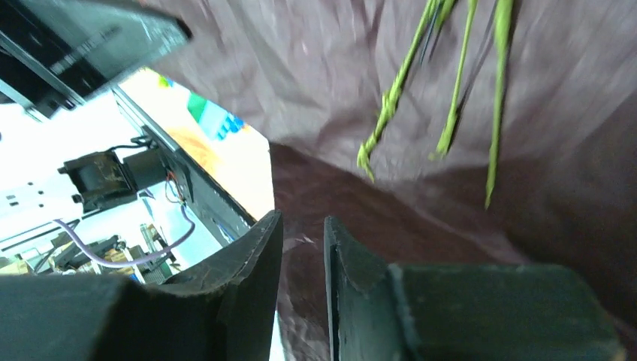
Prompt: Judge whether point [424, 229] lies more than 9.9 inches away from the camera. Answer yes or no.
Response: no

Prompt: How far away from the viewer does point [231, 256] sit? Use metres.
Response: roughly 0.090 metres

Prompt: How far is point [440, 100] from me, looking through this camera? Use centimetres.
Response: roughly 13.3 centimetres

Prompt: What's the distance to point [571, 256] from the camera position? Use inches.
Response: roughly 4.8 inches

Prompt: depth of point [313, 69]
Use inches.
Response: roughly 6.6 inches

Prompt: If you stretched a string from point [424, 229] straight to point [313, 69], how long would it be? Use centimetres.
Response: roughly 10.0 centimetres

